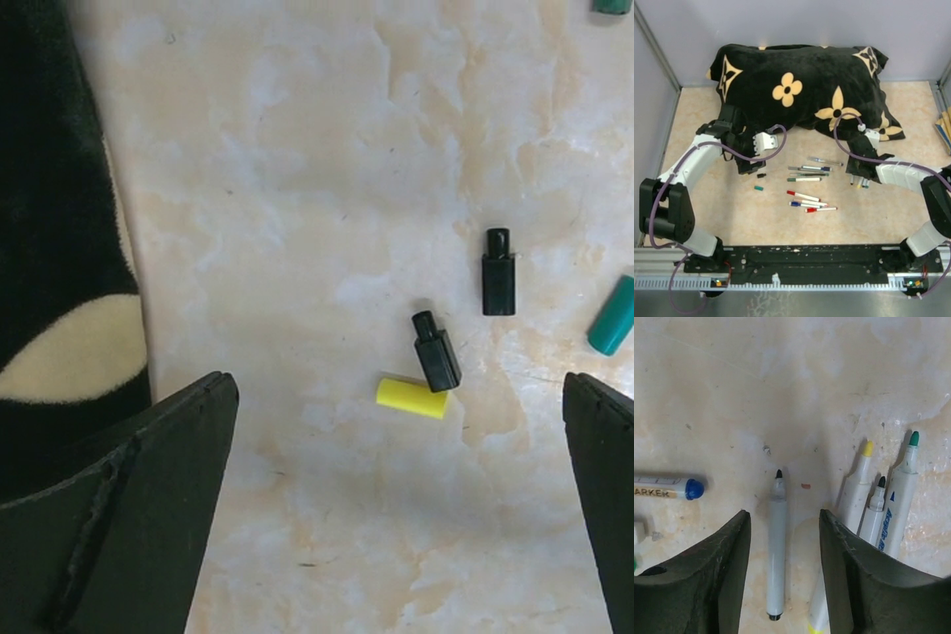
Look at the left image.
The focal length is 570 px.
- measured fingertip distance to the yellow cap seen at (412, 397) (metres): 0.10
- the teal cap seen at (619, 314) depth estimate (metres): 0.22
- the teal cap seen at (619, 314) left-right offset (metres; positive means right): +0.08
